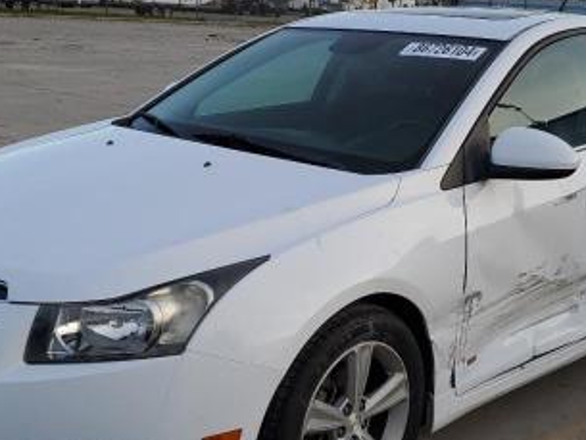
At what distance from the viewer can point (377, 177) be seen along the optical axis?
3.27 m

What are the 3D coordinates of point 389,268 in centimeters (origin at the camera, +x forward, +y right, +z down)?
(306, 29, 14)

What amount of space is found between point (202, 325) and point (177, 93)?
1.98 m

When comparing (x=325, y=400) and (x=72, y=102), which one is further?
(x=72, y=102)

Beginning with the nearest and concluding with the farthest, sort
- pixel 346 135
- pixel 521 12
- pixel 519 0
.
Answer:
1. pixel 346 135
2. pixel 521 12
3. pixel 519 0

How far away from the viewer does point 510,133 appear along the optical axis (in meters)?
3.45

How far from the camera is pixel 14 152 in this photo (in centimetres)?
390

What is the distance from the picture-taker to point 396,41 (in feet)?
13.6

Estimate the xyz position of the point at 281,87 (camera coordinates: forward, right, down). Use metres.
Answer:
(4.29, -0.05, -0.56)

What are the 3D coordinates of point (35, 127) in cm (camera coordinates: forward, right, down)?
(1094, -273, -98)

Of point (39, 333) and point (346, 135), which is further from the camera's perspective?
point (346, 135)

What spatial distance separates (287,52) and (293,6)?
71.4m

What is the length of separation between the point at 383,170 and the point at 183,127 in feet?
3.22

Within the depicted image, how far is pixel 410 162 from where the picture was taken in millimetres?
3405

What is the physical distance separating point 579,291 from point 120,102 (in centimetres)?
1018

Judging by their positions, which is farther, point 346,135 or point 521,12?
point 521,12

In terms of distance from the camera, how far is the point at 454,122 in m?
3.53

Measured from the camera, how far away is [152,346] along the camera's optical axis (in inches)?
105

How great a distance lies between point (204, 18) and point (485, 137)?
180 feet

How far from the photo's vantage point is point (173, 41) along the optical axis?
29492mm

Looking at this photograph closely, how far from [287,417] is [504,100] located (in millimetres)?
1535

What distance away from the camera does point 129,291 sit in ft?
8.84

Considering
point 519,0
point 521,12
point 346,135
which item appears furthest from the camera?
point 519,0
